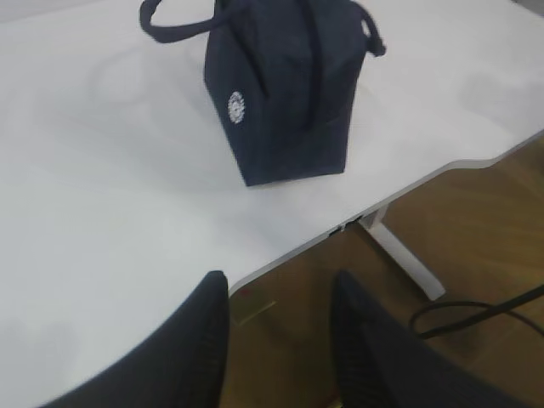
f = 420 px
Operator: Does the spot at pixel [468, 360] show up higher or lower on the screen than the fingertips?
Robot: lower
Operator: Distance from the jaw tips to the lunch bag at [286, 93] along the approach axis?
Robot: 268 millimeters
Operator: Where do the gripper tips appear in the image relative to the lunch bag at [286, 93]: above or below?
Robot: below
